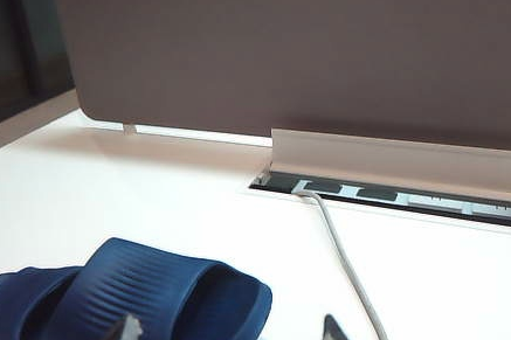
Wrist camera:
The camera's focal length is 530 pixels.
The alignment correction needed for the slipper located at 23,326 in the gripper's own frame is 20.5 cm left and 29.5 cm down.
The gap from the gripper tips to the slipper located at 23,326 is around 42.0 cm.
